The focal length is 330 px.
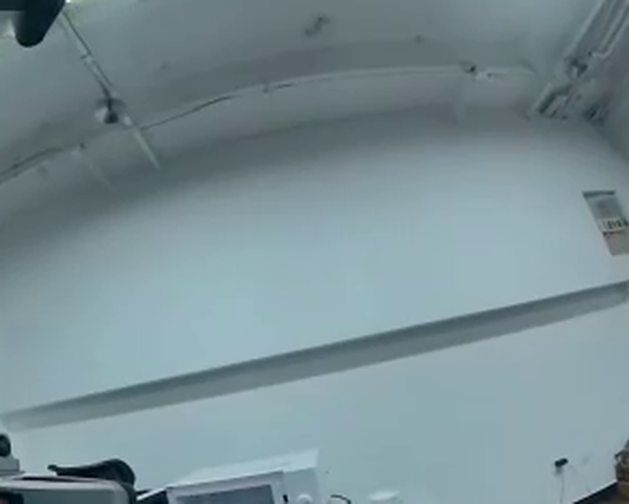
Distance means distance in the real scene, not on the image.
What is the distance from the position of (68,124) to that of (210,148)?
104.5cm

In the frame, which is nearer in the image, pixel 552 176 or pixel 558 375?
pixel 558 375

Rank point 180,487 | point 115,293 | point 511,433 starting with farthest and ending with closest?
point 115,293 → point 511,433 → point 180,487

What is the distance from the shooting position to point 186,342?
1799 millimetres

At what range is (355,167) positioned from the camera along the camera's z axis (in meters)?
2.331

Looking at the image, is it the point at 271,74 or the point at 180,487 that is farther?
the point at 271,74

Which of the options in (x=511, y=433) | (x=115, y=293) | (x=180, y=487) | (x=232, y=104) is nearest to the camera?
(x=180, y=487)

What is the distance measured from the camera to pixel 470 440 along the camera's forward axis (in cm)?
166.4

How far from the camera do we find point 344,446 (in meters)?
1.654

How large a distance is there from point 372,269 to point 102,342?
5.852 feet

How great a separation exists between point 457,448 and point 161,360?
6.203 ft

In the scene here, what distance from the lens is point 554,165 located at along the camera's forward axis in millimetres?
2426

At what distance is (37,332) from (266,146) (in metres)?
2.134

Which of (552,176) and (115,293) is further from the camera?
(552,176)

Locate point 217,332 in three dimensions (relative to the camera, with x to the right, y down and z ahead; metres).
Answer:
(-0.574, 0.454, 1.828)

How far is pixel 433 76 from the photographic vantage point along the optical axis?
234.3 cm

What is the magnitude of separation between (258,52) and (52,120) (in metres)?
1.451

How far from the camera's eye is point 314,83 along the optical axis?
2.221 metres

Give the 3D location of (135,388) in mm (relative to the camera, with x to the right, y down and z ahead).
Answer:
(-1167, 829, 1788)

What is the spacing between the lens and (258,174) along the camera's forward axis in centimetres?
231.2

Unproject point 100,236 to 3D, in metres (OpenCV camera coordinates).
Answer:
(-1.528, -0.184, 2.140)

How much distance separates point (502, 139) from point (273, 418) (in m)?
2.670

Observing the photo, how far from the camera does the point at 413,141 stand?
96.34 inches
